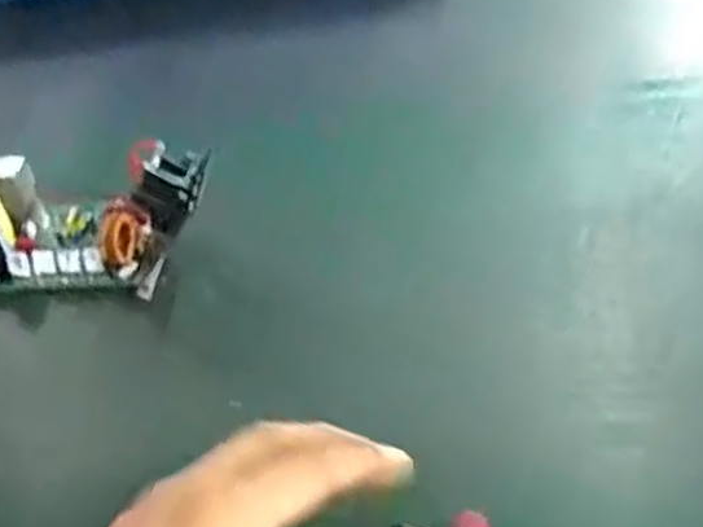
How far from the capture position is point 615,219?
1823 millimetres

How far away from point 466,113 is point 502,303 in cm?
38.5

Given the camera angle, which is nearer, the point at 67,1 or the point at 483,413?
the point at 67,1

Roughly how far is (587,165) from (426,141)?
1.073 feet

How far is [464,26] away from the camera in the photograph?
152.2 cm

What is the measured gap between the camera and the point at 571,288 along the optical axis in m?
1.821

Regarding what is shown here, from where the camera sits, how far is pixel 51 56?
3.307ft

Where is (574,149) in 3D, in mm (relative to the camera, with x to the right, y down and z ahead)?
(410, -211, 1733)

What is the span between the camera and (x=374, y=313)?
1690 mm

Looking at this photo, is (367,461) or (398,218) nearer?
(367,461)

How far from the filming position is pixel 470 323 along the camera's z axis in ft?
5.763

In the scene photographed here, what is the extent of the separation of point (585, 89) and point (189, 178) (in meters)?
1.218

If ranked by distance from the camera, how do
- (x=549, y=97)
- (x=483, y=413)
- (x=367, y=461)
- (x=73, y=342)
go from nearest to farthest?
(x=367, y=461), (x=73, y=342), (x=549, y=97), (x=483, y=413)

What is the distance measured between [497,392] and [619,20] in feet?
2.400

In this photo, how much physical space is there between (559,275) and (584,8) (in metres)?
0.502

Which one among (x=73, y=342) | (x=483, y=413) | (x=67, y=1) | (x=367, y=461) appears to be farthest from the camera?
(x=483, y=413)

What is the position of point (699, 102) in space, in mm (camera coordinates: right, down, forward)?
(648, -300, 1764)

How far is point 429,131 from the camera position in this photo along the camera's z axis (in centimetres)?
164.4

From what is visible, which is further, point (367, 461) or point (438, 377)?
point (438, 377)

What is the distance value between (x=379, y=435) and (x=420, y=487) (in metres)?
0.156

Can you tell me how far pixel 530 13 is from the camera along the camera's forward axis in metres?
1.539

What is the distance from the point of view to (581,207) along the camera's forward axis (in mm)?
1796

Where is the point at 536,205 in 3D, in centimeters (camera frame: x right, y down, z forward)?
(34.6, -10.9, 175.4)
